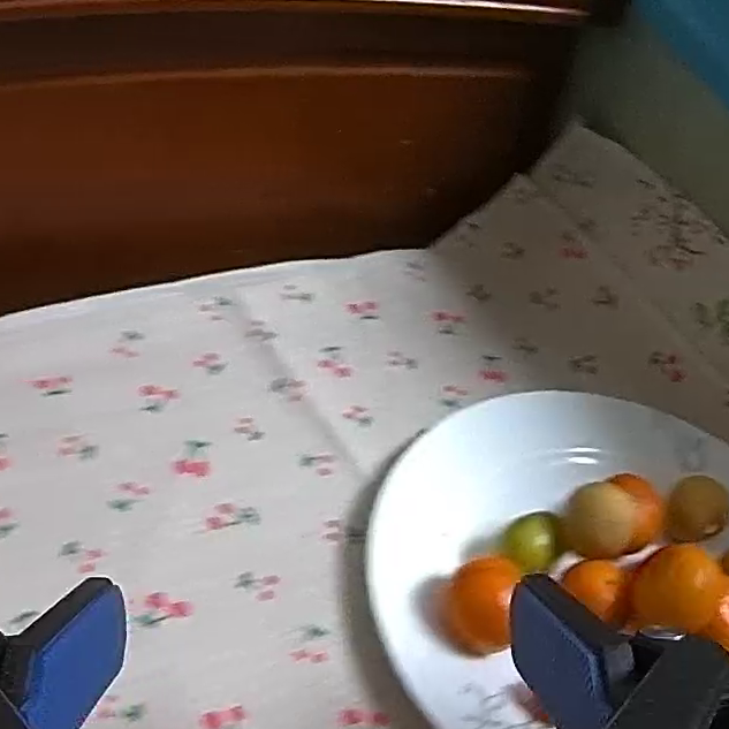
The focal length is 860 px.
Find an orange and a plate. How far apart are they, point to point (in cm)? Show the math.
Orange: pixel (475, 610), depth ~ 26.6 cm
Plate: pixel (500, 461), depth ~ 34.0 cm
Gap in the image plane ~ 4.7 cm
Depth gap = 34.0 - 26.6 = 7.4 cm
Distance = sqrt(gap in the image plane**2 + depth gap**2) = sqrt(4.7**2 + 7.4**2) = 8.8 cm
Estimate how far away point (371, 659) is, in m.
0.276
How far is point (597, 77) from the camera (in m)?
0.416
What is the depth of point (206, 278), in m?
0.400
